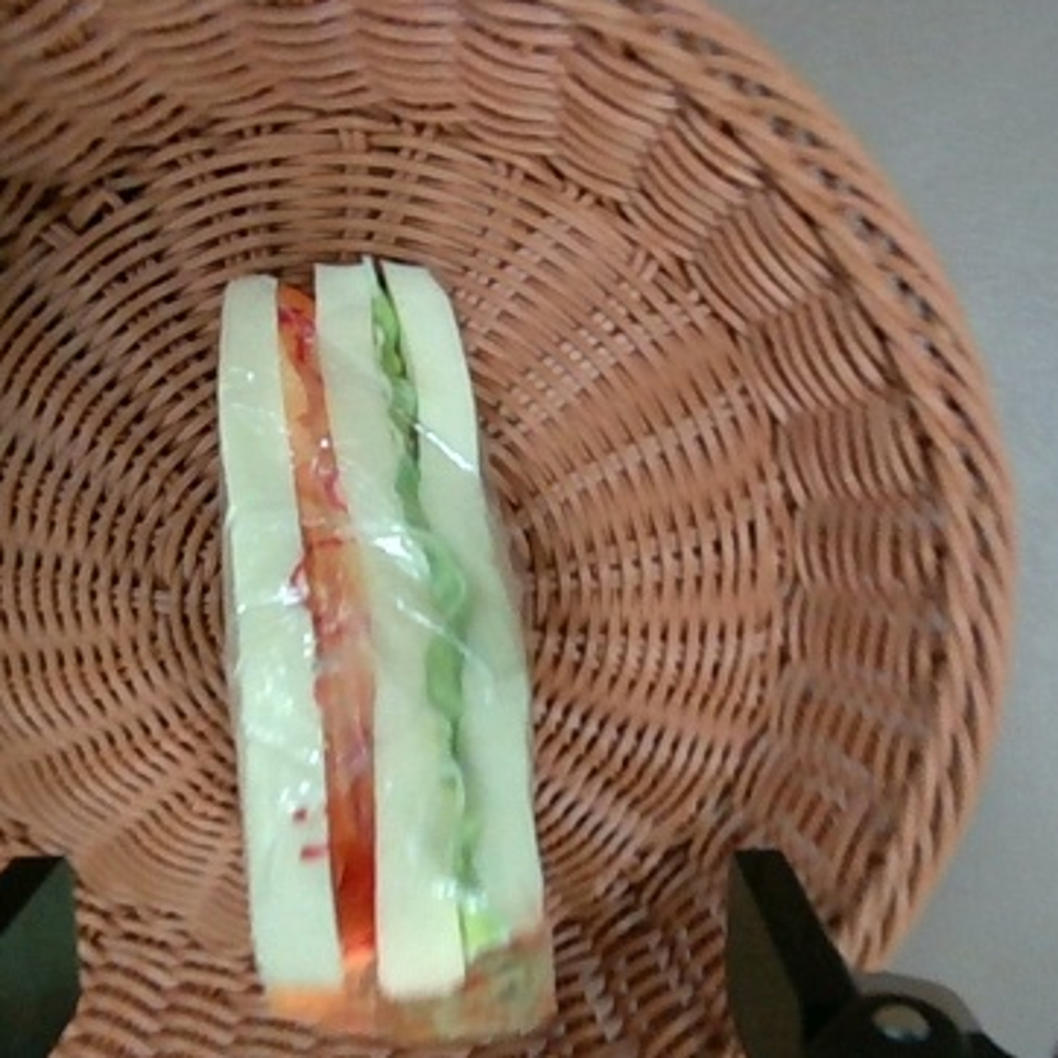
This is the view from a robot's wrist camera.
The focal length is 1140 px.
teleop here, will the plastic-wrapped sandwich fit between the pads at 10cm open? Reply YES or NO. YES
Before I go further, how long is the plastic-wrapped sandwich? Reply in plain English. In the real world, the longest dimension of the plastic-wrapped sandwich is about 15.0cm.
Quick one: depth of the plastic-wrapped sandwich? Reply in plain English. Looking through the camera, the plastic-wrapped sandwich is about 19.1cm away.
